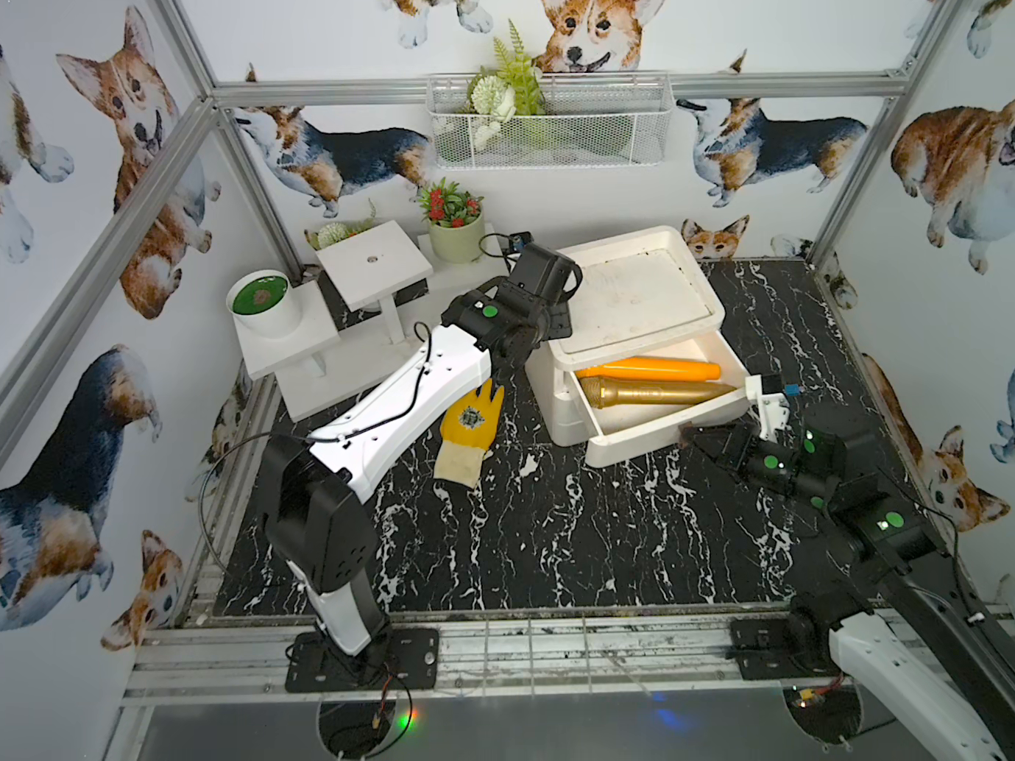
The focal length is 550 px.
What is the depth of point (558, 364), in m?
0.780
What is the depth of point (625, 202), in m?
1.170
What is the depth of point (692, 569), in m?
0.832
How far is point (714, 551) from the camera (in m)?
0.847
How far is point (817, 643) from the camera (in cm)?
66.7
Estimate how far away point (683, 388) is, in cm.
81.3
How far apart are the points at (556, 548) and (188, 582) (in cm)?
58.3
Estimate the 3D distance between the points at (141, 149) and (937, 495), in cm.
136.8
